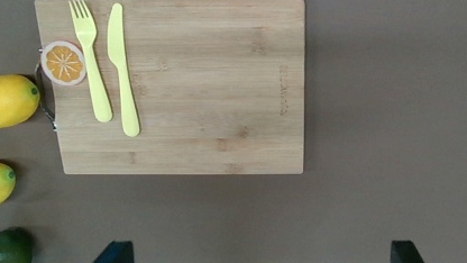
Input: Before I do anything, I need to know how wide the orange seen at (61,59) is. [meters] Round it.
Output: Something like 0.05 m.
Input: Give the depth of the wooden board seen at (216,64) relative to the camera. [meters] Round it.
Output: 0.55 m from the camera.
